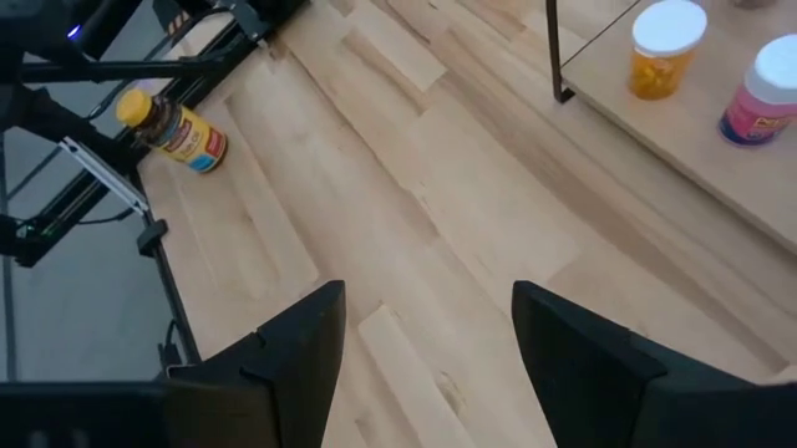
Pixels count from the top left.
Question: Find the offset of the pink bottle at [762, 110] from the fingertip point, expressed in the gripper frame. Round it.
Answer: 23 cm right, 4 cm up and 18 cm forward.

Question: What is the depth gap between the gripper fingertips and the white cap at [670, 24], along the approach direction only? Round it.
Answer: About 22 cm.

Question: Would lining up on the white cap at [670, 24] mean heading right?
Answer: Yes.

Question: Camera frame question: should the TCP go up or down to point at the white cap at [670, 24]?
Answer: Up.

